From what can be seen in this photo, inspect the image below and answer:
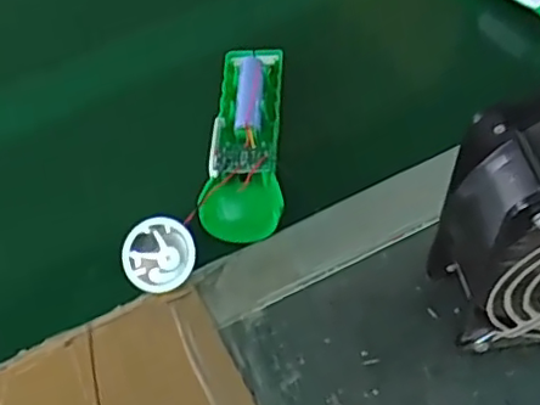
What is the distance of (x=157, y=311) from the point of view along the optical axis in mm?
404

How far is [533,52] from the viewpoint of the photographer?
0.510m

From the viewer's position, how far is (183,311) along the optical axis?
1.320 feet

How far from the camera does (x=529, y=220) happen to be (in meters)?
0.282

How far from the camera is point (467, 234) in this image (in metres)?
0.349

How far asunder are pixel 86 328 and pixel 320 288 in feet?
0.459

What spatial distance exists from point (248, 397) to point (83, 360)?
99mm

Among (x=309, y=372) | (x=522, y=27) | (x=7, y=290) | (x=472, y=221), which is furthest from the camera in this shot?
(x=7, y=290)

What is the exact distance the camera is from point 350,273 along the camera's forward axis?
1.382 ft

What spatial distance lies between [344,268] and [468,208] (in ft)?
0.330

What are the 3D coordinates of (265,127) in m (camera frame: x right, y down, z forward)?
(-0.003, -0.049, 0.459)

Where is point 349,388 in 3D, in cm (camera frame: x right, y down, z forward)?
(4.3, 10.1, 38.4)

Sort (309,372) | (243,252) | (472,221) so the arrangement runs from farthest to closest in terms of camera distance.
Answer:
(243,252)
(309,372)
(472,221)

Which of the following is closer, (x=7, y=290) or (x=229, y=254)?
(x=229, y=254)

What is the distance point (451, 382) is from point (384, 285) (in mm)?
65

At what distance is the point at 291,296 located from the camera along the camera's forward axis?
41.3 cm

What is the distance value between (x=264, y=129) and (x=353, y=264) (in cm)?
10.5

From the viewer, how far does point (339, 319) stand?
0.407 meters

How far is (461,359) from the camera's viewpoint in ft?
1.267

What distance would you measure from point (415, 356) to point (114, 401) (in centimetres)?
16.8

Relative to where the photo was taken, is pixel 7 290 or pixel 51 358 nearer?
pixel 51 358

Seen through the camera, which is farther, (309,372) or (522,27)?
(522,27)

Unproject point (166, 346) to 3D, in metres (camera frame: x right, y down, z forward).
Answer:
(-0.059, 0.081, 0.394)
